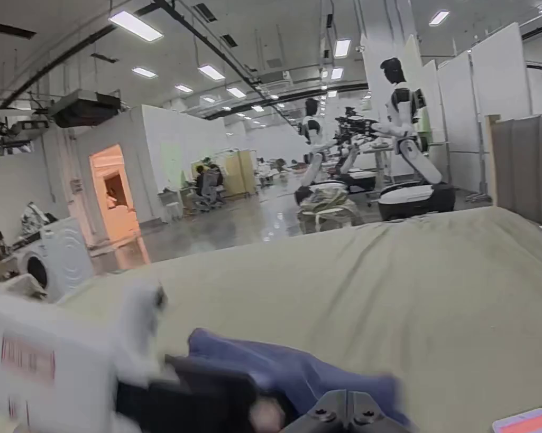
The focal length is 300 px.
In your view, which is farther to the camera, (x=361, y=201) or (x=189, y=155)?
(x=189, y=155)

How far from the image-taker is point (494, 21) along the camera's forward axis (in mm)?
6233

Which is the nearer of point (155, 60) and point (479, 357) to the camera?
point (479, 357)

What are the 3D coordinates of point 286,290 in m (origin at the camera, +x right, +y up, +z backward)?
(0.033, -0.169, -0.675)

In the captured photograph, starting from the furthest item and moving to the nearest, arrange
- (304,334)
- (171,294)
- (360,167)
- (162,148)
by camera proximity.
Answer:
1. (162,148)
2. (360,167)
3. (171,294)
4. (304,334)

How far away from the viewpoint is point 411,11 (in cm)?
502.6

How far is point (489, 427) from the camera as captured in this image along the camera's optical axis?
190 millimetres

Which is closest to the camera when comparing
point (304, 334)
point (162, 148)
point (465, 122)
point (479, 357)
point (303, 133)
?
point (479, 357)

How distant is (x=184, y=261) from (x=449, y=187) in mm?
2245

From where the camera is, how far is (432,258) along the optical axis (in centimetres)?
64.1

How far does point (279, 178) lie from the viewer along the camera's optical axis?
8482 millimetres

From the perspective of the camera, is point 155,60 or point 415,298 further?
point 155,60

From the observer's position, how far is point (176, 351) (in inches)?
20.31

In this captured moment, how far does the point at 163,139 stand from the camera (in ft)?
26.118

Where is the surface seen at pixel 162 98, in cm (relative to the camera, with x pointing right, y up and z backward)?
(-345.6, 367.7, -876.7)

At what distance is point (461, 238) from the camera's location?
28.54 inches

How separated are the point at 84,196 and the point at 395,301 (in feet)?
29.004

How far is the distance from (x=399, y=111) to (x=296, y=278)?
2110 millimetres

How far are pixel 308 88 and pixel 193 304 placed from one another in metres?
8.886

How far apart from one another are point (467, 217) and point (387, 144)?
301.3cm

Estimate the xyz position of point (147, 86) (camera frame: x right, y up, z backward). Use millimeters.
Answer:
(-3979, 4106, -8660)

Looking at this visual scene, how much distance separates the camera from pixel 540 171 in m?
0.644

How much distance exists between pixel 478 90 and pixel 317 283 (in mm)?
3238
